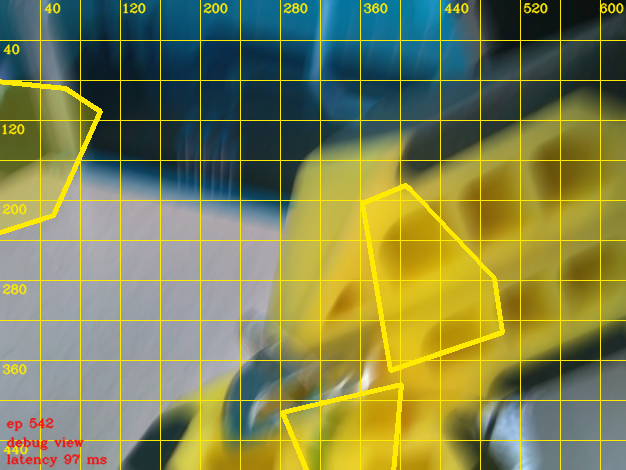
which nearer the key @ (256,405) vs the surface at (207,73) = the key @ (256,405)
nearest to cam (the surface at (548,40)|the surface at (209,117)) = the surface at (548,40)
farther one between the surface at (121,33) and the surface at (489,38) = the surface at (121,33)
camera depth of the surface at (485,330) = 6.2 cm
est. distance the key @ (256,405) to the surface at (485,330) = 4.0 cm
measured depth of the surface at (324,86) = 63.6 cm
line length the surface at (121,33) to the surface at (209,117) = 19.8 cm
